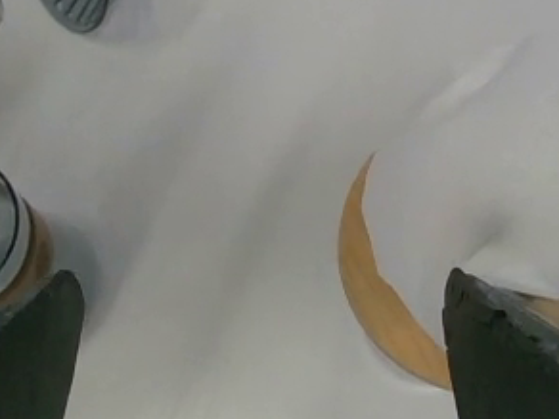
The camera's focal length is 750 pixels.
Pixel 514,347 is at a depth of 0.11 m.
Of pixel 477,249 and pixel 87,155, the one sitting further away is pixel 87,155.
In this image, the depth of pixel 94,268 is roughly 0.46 m.
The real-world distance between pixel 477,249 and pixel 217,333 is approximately 0.25 m.
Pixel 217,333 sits 0.44 m from the camera.
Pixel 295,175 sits 0.47 m from the camera.
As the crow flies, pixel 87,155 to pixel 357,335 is 0.20 m.
